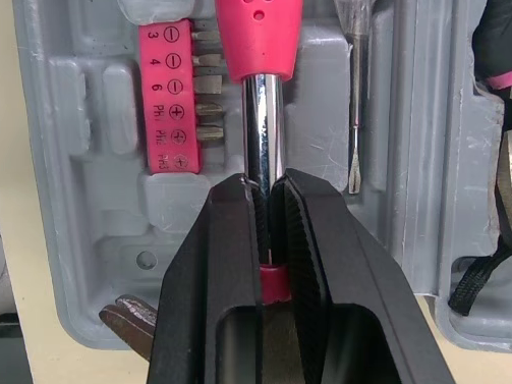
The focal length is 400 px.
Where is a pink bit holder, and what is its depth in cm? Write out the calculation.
Pixel: (170, 98)
Edge pixels: (163, 23), (174, 172)
Size in pixels = √((174 − 163)² + (172 − 23)²) = 149 px
True size ≈ 4.7 cm
Depth = focal length × true size / size in pixels = 400 × 4.7 / 149 = 12.6 cm
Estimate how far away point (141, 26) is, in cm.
12.2
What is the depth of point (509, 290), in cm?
13.6
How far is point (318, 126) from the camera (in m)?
0.127
